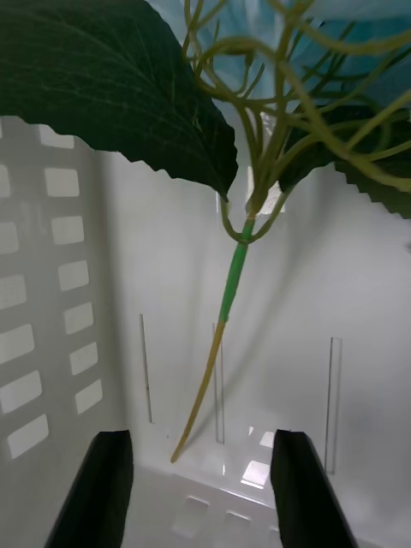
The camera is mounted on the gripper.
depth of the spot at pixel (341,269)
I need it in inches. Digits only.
5.9
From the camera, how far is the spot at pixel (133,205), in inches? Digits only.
7.6
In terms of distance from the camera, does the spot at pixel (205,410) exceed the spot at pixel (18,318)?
Yep.
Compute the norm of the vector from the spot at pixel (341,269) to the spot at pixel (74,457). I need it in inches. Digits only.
7.2
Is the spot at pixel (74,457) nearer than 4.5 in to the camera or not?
Nope.
